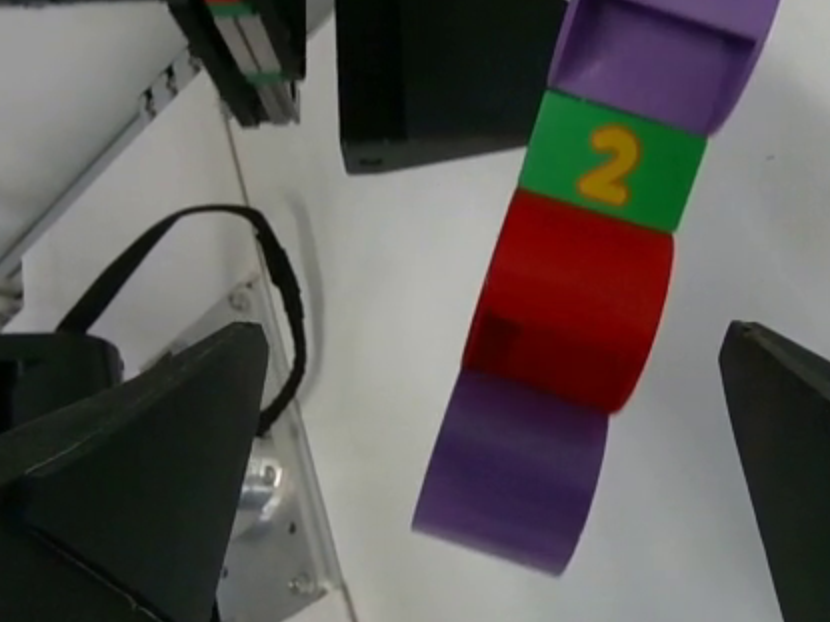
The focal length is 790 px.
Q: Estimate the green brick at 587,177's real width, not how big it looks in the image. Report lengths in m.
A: Roughly 0.018 metres.
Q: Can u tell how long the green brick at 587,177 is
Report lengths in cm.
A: Roughly 3.0 centimetres.
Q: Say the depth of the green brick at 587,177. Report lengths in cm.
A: Roughly 14.4 centimetres.
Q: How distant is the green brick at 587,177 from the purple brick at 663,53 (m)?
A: Roughly 0.026 metres.
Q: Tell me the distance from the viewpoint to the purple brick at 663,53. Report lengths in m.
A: Roughly 0.133 metres.
